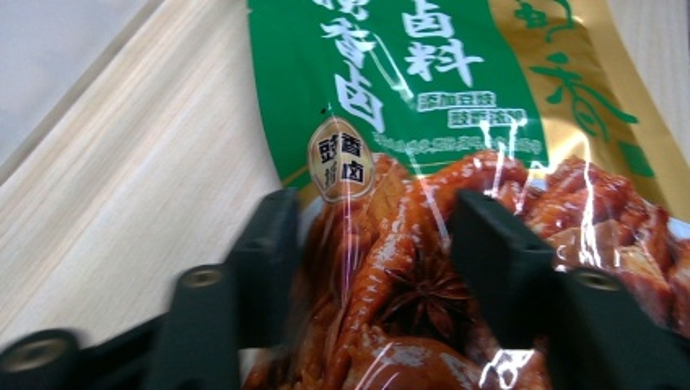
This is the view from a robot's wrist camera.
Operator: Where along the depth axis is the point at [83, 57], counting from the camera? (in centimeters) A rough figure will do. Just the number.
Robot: 13
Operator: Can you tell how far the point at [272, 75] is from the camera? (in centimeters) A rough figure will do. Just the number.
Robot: 13
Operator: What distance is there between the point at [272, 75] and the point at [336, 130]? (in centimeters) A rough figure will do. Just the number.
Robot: 4
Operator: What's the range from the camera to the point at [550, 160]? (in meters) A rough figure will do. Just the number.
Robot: 0.11
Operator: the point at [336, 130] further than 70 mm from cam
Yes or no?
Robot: yes
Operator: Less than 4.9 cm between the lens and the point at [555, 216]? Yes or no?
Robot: no
